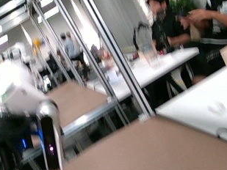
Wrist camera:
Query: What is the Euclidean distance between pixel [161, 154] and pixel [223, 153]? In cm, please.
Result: approximately 23.1cm
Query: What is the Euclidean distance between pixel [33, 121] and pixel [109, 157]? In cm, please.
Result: approximately 87.7cm
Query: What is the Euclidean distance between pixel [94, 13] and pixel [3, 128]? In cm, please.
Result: approximately 103.9cm
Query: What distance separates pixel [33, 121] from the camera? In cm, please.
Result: approximately 43.2cm
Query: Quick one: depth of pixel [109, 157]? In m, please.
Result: approximately 1.262m
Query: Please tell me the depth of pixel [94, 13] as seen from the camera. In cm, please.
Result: approximately 135.3cm
